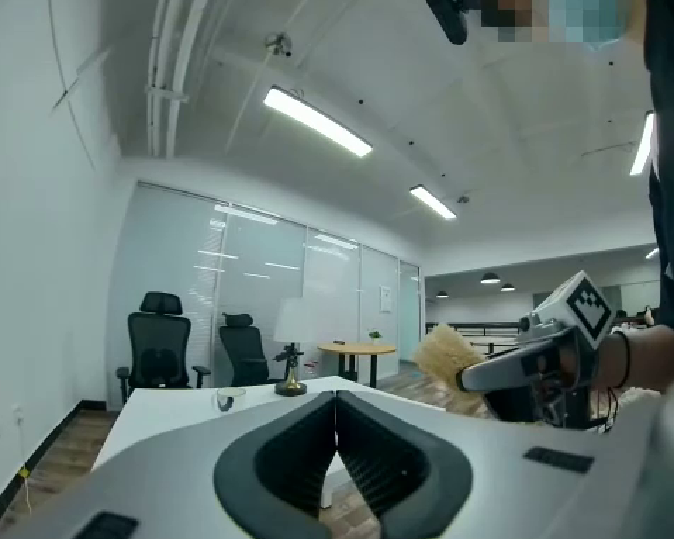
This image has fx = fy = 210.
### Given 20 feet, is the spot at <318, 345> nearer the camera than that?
yes

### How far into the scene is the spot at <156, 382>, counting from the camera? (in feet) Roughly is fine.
4 feet

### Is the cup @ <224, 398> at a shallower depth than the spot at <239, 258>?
yes

